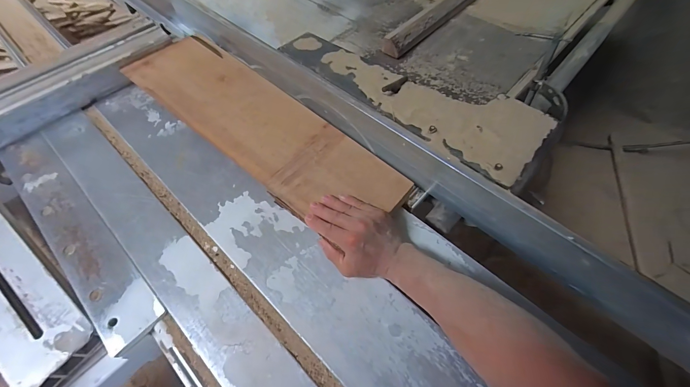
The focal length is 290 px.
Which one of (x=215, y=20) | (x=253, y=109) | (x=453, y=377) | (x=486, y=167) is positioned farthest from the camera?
(x=215, y=20)

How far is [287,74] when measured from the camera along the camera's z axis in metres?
0.586

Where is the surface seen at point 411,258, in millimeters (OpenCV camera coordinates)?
(89, 86, 393)

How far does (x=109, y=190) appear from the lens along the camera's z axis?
52.2 centimetres

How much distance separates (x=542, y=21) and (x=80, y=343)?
3.963ft

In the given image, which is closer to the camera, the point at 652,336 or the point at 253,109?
the point at 652,336

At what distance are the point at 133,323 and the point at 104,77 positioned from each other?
53.0 cm

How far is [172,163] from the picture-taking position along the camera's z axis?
21.78 inches

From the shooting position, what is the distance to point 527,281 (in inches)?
44.82

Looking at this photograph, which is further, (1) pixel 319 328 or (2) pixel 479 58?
(2) pixel 479 58

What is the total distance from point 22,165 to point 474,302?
2.603ft

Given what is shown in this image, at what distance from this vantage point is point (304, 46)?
0.651 meters

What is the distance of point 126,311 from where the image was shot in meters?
0.413

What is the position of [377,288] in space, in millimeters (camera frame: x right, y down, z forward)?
(46, 137, 424)

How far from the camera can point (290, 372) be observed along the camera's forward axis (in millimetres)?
371

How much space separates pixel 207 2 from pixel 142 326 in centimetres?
85.2

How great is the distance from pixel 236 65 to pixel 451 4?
1.904ft

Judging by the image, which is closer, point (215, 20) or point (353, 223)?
point (353, 223)

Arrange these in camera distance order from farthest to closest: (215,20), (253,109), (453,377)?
(215,20) → (253,109) → (453,377)

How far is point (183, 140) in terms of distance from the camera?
58.2 cm

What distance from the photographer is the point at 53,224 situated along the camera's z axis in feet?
1.604

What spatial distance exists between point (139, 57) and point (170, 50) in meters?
0.064

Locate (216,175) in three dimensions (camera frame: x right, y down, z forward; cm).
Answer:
(-23.3, -3.3, 53.4)
